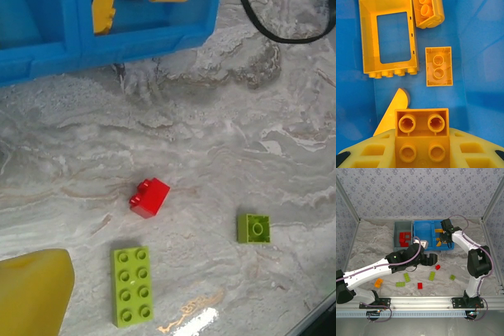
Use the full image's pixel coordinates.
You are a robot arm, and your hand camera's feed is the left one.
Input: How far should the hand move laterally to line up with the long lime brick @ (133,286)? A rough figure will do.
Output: left: 7 cm
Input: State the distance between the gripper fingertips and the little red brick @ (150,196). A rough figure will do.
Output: 22 cm
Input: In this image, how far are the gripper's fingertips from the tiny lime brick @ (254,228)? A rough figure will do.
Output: 28 cm
